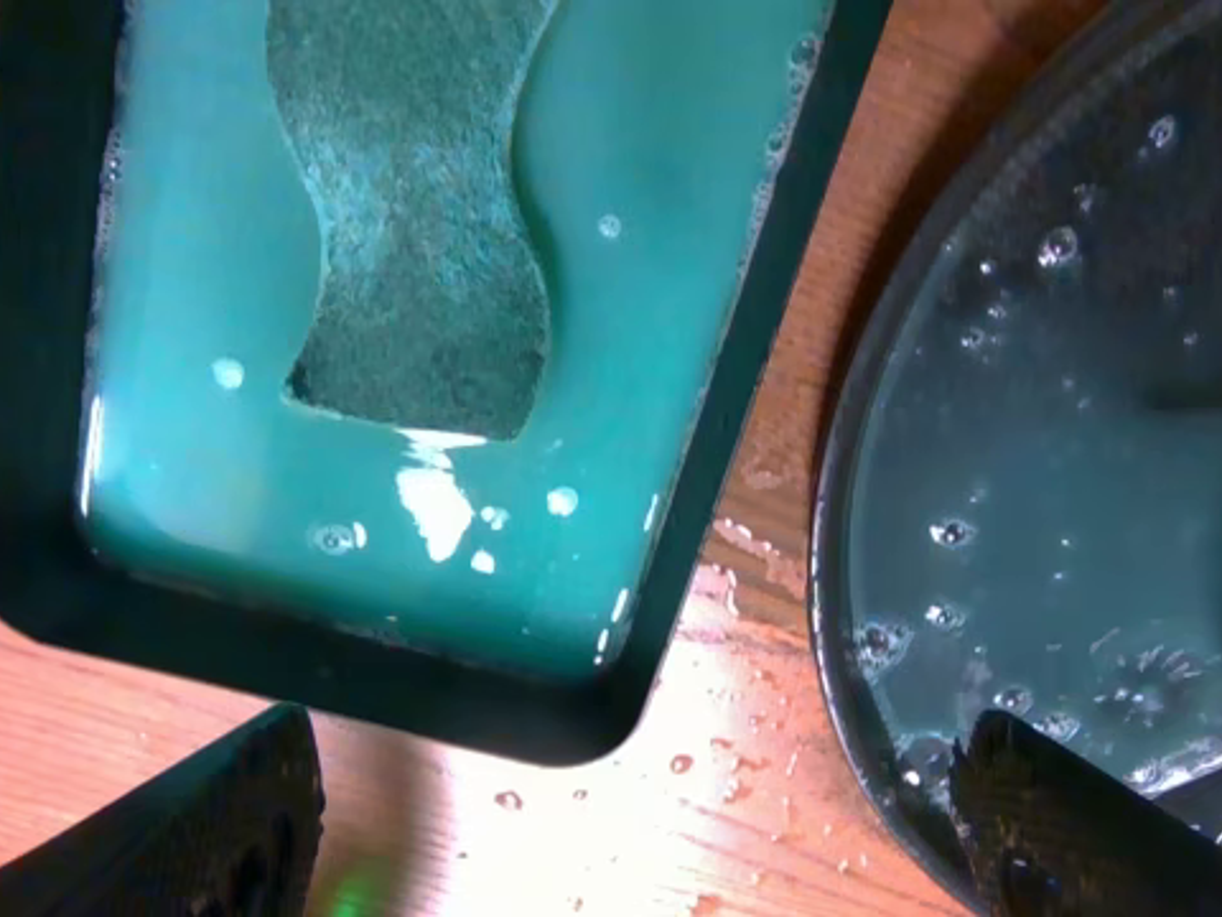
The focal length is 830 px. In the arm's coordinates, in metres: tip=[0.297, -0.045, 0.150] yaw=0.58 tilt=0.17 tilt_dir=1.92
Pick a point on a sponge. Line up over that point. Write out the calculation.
Sponge: at (398, 75)
Going straight down, the gripper lands at: (617, 421)
Error right in the image ≈ -0.058 m
Error up in the image ≈ 0.094 m
Image right, in the arm's axes = (cos(yaw), sin(yaw)) = (cos(0.58), sin(0.58)) = (0.836, 0.548)
Image up, in the arm's axes = (-sin(yaw), cos(yaw)) = (-0.548, 0.836)
Move = error right × image right + error up × image up = -0.058 × (0.836, 0.548) + 0.094 × (-0.548, 0.836) = (-0.100, 0.047) m
New position = tip + move = (0.297, -0.045) + (-0.100, 0.047) = (0.197, 0.002) m
Distance to move = √((-0.100)² + 0.047²) = 0.110 m
Lined up already (within 0.02 m)? 0.110 ≥ 0.02, so no
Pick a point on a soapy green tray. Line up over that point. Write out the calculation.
Soapy green tray: at (258, 650)
Going straight down, the gripper lands at: (617, 421)
Error right in the image ≈ -0.111 m
Error up in the image ≈ -0.071 m
Image right, in the arm's axes = (cos(yaw), sin(yaw)) = (cos(0.58), sin(0.58)) = (0.836, 0.548)
Image up, in the arm's axes = (-sin(yaw), cos(yaw)) = (-0.548, 0.836)
Move = error right × image right + error up × image up = -0.111 × (0.836, 0.548) + (-0.071) × (-0.548, 0.836) = (-0.054, -0.120) m
New position = tip + move = (0.297, -0.045) + (-0.054, -0.120) = (0.243, -0.165) m
Distance to move = √((-0.054)² + (-0.120)²) = 0.132 m
Lined up already (within 0.02 m)? 0.132 ≥ 0.02, so no
